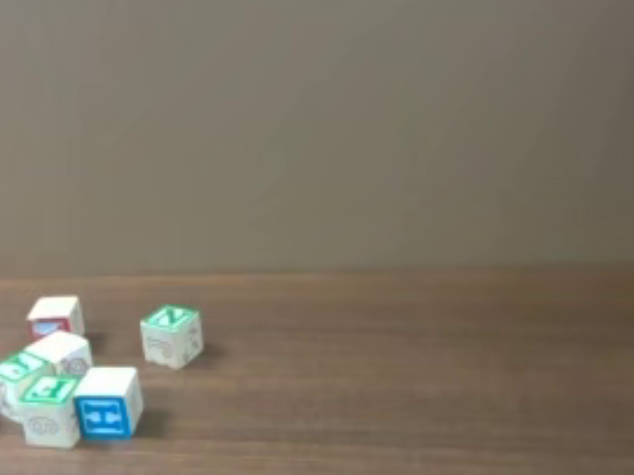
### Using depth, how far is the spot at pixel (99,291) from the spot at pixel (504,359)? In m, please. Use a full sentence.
As the crow flies, the spot at pixel (99,291) to the spot at pixel (504,359) is 0.320 metres.

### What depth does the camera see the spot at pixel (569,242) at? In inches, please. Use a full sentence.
The range from the camera to the spot at pixel (569,242) is 24.7 inches.

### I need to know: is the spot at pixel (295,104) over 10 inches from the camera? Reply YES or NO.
YES

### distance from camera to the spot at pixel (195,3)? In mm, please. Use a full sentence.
The camera sees the spot at pixel (195,3) at a depth of 557 millimetres.

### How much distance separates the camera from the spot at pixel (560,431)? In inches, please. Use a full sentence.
The spot at pixel (560,431) lies at roughly 16.7 inches from the camera.

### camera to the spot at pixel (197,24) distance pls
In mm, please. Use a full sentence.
The camera is separated from the spot at pixel (197,24) by 562 millimetres.

